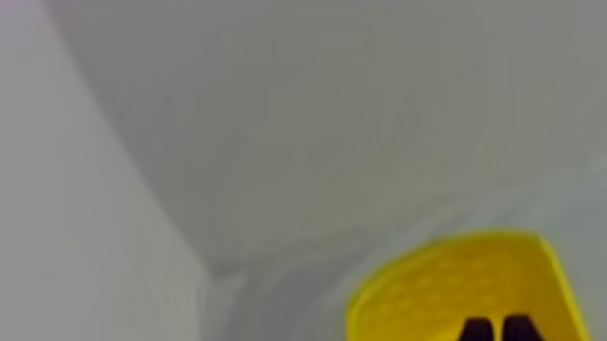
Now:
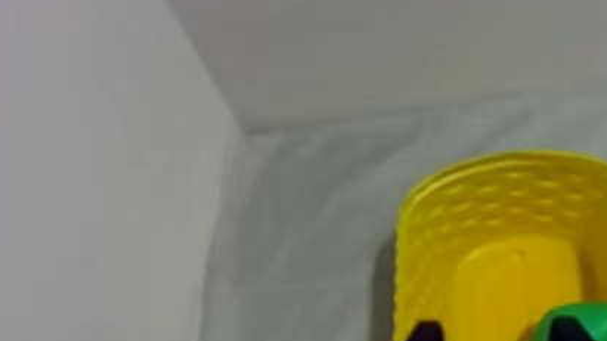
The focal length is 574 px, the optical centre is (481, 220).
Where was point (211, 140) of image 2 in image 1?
[179, 286]
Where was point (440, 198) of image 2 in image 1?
[382, 296]
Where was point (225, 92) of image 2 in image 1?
[185, 242]
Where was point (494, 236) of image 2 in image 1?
[441, 327]
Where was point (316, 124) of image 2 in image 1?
[272, 261]
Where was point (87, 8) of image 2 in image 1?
[53, 167]
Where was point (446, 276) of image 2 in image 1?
out of view
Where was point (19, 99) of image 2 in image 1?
[3, 244]
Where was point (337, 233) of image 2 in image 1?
out of view
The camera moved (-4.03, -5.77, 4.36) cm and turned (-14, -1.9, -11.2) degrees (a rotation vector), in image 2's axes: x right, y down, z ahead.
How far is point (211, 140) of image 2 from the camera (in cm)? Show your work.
Same point in image 1: (179, 286)
Lens distortion: too large to triangulate
Depth by eye ≈ 63.4 cm
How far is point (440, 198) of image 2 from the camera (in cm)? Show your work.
Same point in image 1: (382, 296)
Lens distortion: small
With the camera's turn undone = (382, 296) rotated by (14, 1.9, 11.2) degrees = (402, 137)
Shift in y = 137 - 198 = -61 px
Pixels from centre = 137 - 220 = -83 px
Depth = (focal length · move down - pixels from centre · move ahead) / shift = (574 · (-5.77) - (-83) · 4.36) / (-61) = (-3311.98 - (-361.88)) / (-61) = -2950.1 / (-61) = 48.4 cm
